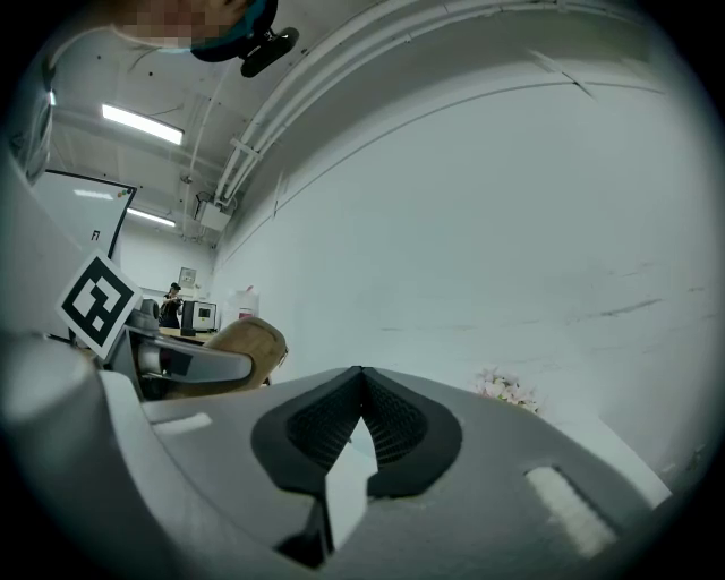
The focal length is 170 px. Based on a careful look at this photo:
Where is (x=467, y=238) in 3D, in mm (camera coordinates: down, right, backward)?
(-155, 329, -487)

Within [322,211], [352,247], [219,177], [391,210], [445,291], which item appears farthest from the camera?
[219,177]

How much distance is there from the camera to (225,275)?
7.411 ft

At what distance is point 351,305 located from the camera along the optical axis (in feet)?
2.355

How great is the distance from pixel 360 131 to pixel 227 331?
136.4 centimetres

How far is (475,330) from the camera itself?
43.6 cm

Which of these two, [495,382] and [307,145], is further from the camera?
[307,145]

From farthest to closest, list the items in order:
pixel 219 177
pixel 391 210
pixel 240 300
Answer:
1. pixel 219 177
2. pixel 240 300
3. pixel 391 210

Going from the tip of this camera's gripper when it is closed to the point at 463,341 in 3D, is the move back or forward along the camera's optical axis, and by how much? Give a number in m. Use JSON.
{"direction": "forward", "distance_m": 0.342}

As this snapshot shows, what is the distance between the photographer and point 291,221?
117.5cm

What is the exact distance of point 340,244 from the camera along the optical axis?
82.1cm

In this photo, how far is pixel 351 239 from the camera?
0.780 m

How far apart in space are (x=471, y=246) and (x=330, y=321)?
2.107 feet

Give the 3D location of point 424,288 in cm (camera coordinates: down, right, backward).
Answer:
(0.4, 20.0, -55.0)

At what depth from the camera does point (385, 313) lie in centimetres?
62.0

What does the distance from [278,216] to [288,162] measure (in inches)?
31.81

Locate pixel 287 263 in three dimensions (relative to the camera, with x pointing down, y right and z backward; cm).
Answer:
(-16.0, -51.8, -109.9)

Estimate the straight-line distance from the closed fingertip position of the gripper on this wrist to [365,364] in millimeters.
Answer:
579

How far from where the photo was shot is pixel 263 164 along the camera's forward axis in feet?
6.599

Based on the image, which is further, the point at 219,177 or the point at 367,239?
the point at 219,177

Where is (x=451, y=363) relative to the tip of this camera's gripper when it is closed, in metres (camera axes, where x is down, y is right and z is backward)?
(0.175, 0.269, -0.351)

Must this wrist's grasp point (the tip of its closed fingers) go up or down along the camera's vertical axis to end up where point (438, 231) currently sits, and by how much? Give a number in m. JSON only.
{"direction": "up", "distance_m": 0.243}

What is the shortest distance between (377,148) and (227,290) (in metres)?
2.526

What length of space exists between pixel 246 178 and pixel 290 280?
2488 millimetres

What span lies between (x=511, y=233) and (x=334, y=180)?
0.971 meters

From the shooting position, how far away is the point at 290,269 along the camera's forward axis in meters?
1.061
